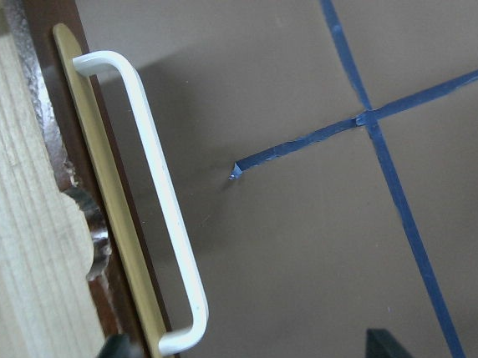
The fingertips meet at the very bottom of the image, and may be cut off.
Is the white bar handle at a distance of less than 0.03 metres from the tips of the gripper fingers?
Answer: nope
